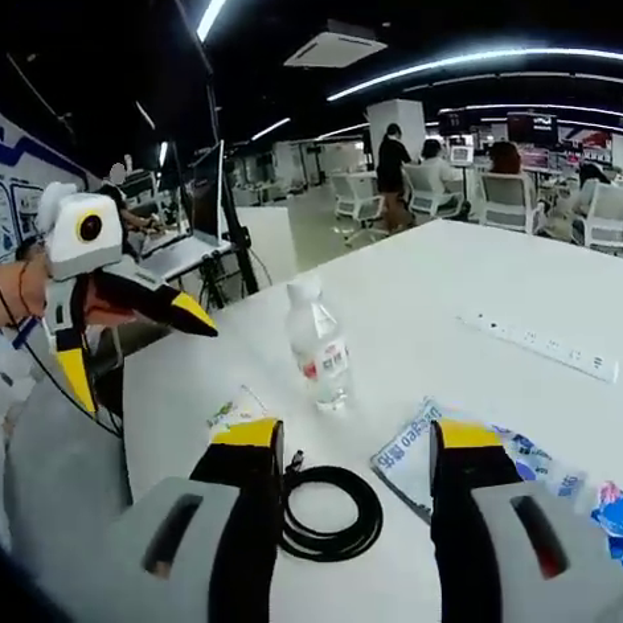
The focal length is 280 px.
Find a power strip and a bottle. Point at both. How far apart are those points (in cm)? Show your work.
Power strip: pixel (583, 361), depth ≈ 30.1 cm
Bottle: pixel (316, 339), depth ≈ 27.2 cm
Offset in the image plane ≈ 38.7 cm
Depth offset = 30.1 − 27.2 = 2.9 cm
Distance = √(offset in the image plane² + depth offset²) = √(38.7² + 2.9²) = 38.8 cm
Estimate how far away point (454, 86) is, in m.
4.183
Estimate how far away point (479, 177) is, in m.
2.029
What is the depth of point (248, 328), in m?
0.536
